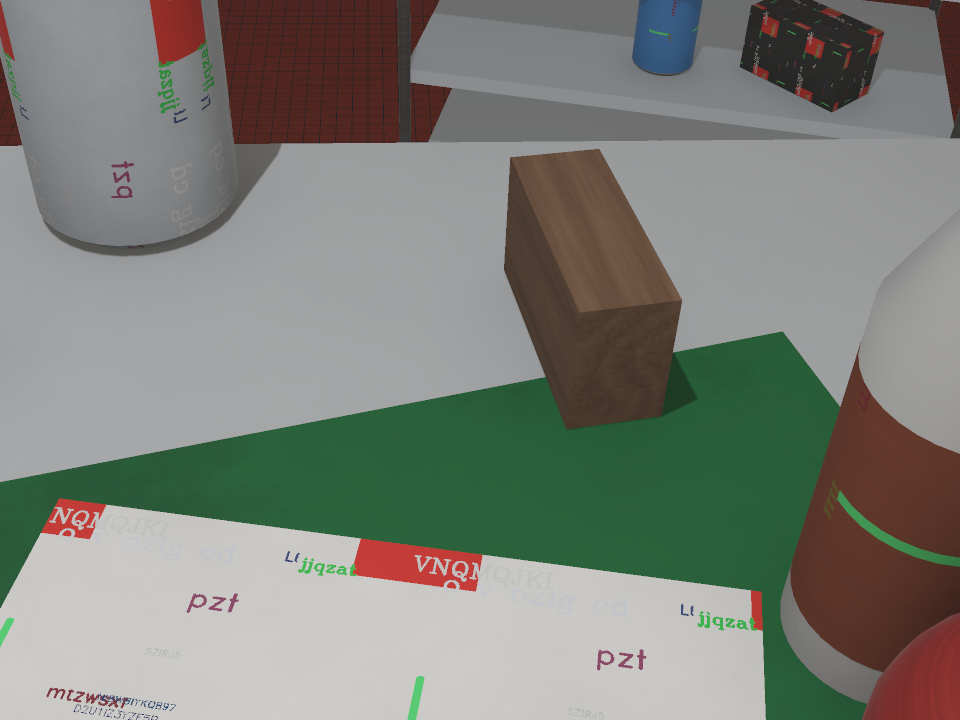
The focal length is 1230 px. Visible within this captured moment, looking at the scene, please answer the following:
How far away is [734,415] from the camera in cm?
40.8

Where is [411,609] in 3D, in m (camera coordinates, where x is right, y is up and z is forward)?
(-0.019, -0.070, 0.345)

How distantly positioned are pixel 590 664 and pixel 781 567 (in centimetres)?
6.8

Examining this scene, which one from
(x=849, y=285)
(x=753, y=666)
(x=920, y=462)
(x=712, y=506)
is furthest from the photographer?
(x=849, y=285)

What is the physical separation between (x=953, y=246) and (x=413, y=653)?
174mm

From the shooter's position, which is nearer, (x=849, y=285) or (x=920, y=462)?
(x=920, y=462)

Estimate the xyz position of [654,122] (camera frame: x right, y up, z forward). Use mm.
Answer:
(222, 302, 1566)

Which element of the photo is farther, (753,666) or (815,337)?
(815,337)

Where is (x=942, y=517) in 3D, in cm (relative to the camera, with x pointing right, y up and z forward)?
(10.4, -3.6, 27.8)

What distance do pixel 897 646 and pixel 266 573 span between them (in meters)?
0.172

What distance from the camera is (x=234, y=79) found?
77.29 inches

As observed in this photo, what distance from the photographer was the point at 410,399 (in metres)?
0.410

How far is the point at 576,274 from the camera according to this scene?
0.381 m

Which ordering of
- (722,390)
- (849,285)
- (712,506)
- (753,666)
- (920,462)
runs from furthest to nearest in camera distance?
1. (849,285)
2. (722,390)
3. (712,506)
4. (753,666)
5. (920,462)

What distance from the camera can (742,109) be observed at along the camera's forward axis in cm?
128.2

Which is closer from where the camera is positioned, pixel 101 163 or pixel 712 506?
pixel 712 506

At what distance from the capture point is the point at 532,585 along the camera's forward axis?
13.89 inches

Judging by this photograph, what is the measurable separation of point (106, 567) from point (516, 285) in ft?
0.574

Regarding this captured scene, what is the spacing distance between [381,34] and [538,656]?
187.8cm

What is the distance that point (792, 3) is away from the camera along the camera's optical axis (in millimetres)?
1307

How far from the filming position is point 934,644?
0.268 metres

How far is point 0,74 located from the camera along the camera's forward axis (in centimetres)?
195.1

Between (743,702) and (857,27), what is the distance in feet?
3.566
